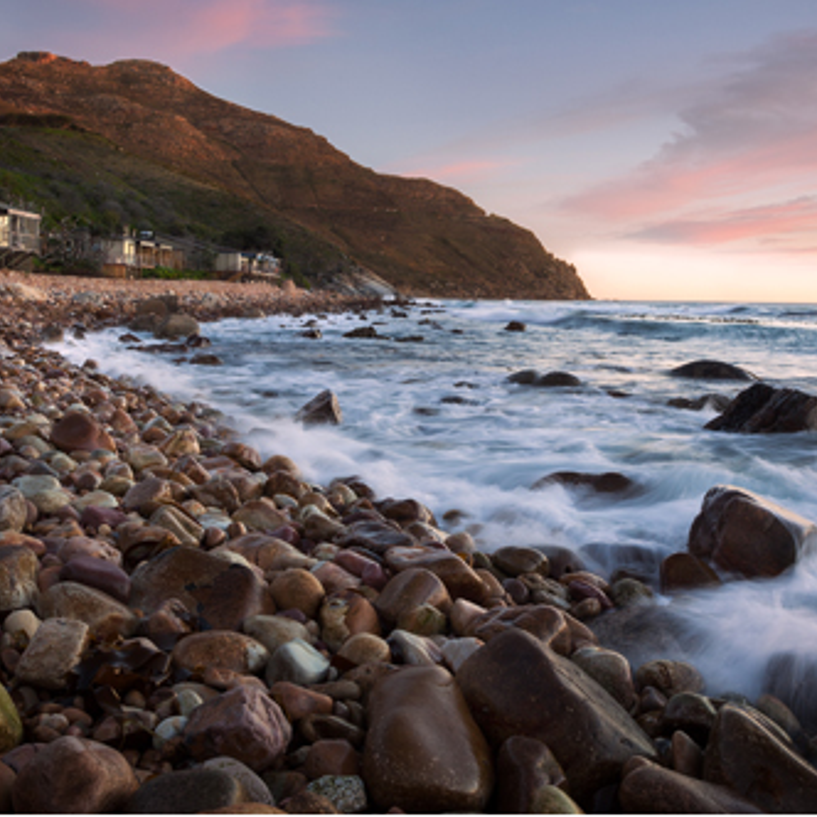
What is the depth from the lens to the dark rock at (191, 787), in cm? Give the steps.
Edges: (129, 798), (244, 798)
Physical span across the view: about 31.5 cm
Span in pixels = 244 - 129 = 115 px
Focal length: about 690 px
Distance = focal length * physical span / span in pixels = 690 * 31.5 / 115 = 189.0 cm
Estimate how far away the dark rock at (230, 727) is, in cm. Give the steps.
Edges: (183, 730), (292, 730)
Physical span across the view: about 34.6 cm
Span in pixels = 292 - 183 = 109 px
Distance = focal length * physical span / span in pixels = 690 * 34.6 / 109 = 219.0 cm
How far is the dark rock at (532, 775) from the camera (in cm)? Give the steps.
Edges: (524, 736), (524, 814)
Physical span across the view: about 25.9 cm
Span in pixels = 814 - 736 = 78 px
Distance = focal length * physical span / span in pixels = 690 * 25.9 / 78 = 229.1 cm
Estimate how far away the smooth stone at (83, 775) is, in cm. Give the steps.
Edges: (15, 780), (139, 783)
Physical span across the view: about 34.1 cm
Span in pixels = sqrt((139 - 15)^2 + (783 - 780)^2) = 124 px
Distance = focal length * physical span / span in pixels = 690 * 34.1 / 124 = 189.8 cm
